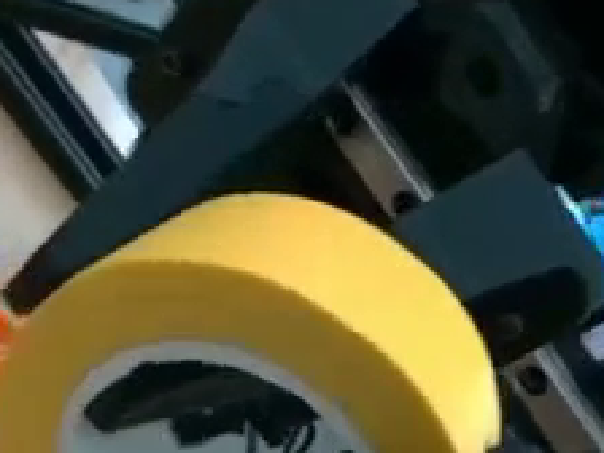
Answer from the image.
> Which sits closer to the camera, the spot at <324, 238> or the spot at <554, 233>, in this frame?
spot at <324, 238>
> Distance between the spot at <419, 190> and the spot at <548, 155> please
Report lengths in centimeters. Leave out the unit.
2.6
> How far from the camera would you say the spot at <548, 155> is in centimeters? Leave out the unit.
16.2
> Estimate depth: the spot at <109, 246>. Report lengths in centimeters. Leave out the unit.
11.2
